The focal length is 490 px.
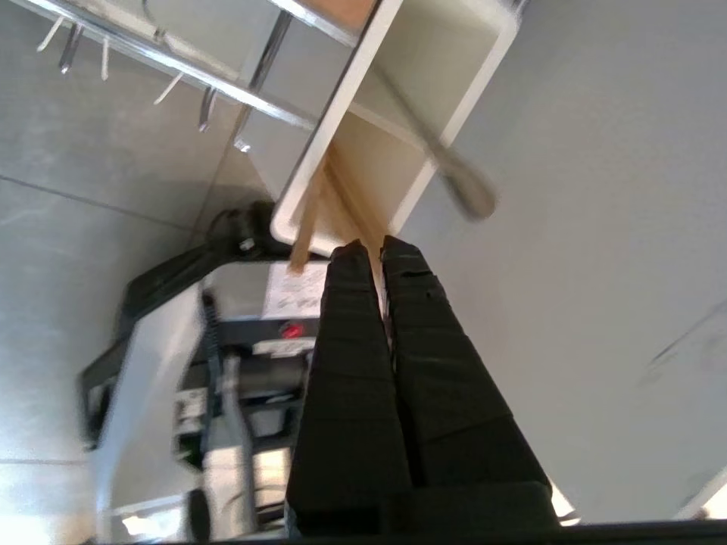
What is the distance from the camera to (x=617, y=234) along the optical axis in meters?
0.22

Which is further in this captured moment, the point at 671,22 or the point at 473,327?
the point at 473,327

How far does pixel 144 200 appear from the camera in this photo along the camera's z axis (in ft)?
2.64

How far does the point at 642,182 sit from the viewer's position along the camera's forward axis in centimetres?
21.1

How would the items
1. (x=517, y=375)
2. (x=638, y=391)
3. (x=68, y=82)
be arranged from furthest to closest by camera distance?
(x=68, y=82), (x=517, y=375), (x=638, y=391)

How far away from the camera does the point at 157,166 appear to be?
0.79 meters

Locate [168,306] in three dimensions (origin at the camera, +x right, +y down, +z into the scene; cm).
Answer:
(-26.4, 4.7, 65.2)

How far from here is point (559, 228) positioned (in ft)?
0.78

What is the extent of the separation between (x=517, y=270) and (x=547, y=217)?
0.03 metres

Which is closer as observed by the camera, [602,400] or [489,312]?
[602,400]

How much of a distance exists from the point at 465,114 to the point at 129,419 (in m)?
0.69

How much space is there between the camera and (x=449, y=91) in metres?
0.28

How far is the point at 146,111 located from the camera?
0.74m

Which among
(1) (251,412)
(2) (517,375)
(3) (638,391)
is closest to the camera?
(3) (638,391)

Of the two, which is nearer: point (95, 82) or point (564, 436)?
point (564, 436)

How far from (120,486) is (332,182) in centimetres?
75.9

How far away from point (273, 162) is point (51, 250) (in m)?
0.66

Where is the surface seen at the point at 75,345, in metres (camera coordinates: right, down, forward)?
(-0.545, 0.138, 0.898)

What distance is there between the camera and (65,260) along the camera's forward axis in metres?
0.81

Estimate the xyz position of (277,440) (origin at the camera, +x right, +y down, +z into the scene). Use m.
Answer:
(-0.151, 0.293, 0.848)

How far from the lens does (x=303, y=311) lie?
732mm

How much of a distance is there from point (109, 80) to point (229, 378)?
489mm

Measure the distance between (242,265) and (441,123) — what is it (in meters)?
0.43
